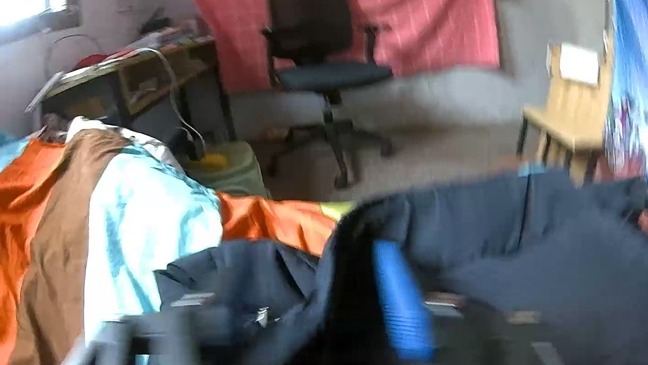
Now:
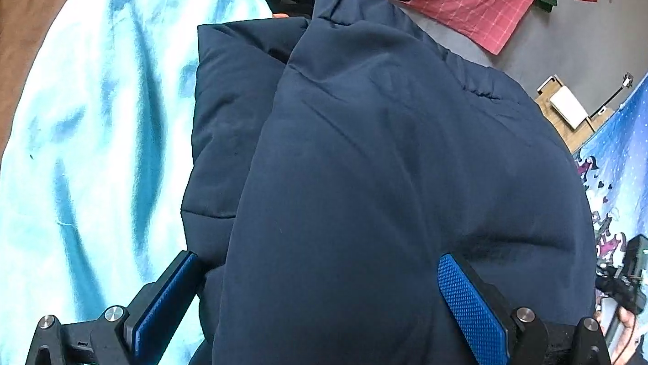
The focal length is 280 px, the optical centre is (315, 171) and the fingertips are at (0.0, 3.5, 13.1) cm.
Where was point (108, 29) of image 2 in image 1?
[116, 293]
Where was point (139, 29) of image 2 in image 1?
[136, 284]
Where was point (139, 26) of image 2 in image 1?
[135, 281]
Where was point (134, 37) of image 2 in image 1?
[134, 292]
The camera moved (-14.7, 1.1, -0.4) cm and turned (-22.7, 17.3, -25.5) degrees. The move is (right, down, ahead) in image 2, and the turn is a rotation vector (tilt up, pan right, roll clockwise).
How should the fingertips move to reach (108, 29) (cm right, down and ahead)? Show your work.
Match in image 1: (116, 293)
Lens distortion: too large to triangulate
Estimated depth ≈ 13.6 cm
Right of the camera ≈ -14.4 cm
Down from the camera ≈ -9.9 cm
From the fingertips = (right, down, depth) − fingertips = (-14.4, -9.9, 13.6) − (0.0, 3.5, 13.1) = (-14.4, -13.4, 0.5) cm
Between the fingers? no
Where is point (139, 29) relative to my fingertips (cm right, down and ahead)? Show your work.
Match in image 1: (136, 284)
Lens distortion: too large to triangulate
Estimated depth ≈ 14.8 cm
Right of the camera ≈ -12.2 cm
Down from the camera ≈ -9.8 cm
From the fingertips = (right, down, depth) − fingertips = (-12.2, -9.8, 14.8) − (0.0, 3.5, 13.1) = (-12.2, -13.3, 1.7) cm
Between the fingers? no
